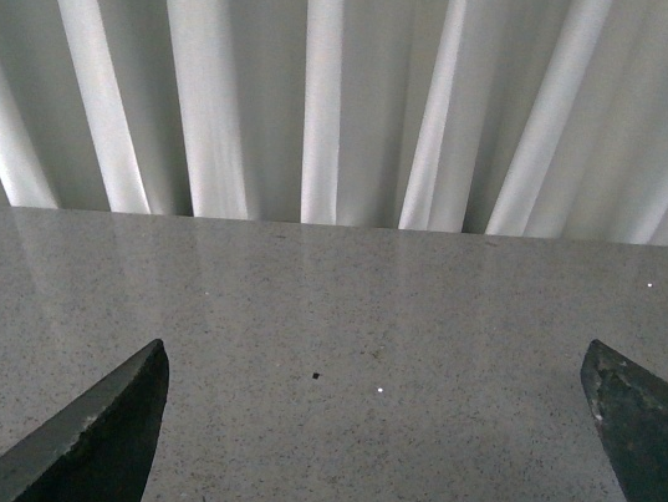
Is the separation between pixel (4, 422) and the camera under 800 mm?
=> Yes
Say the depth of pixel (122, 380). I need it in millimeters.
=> 82 mm
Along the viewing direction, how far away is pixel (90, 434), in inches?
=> 2.8 in
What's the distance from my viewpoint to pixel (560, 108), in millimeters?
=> 566 mm
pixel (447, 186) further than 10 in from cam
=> Yes
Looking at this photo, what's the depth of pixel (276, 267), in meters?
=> 0.593 m
